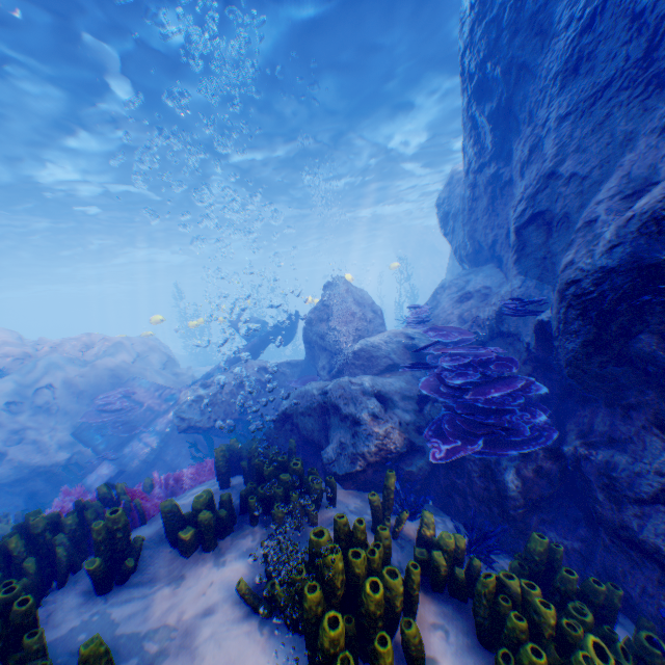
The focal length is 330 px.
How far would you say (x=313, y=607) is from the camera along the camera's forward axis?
7.64 feet

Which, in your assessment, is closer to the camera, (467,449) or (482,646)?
(482,646)

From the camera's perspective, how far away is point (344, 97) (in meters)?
13.8

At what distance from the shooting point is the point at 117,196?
68.6 feet

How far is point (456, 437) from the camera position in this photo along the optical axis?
4422 mm

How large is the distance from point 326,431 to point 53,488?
33.6ft

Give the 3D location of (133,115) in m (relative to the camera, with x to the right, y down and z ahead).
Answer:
(-7.95, -8.66, 13.29)

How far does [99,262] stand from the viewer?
3859 cm

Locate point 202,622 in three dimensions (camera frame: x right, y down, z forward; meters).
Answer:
(-1.15, 2.57, 2.94)

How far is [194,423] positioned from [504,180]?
980 centimetres

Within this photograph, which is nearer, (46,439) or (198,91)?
(46,439)

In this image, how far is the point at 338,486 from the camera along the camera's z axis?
17.4ft

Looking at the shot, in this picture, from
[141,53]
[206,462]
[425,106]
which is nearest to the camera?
[206,462]

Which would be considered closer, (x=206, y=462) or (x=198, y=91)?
(x=206, y=462)

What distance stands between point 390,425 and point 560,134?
211 inches

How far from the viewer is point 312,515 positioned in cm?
386

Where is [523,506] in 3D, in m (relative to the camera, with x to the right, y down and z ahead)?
(2.36, 2.15, 4.11)

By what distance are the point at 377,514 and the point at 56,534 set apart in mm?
3736

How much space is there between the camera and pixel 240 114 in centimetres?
1412

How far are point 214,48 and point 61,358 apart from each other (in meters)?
12.0

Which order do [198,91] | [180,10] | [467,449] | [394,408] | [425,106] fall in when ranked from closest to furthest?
[467,449] < [394,408] < [180,10] < [198,91] < [425,106]

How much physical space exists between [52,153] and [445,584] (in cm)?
2118

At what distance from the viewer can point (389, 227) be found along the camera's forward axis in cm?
3953
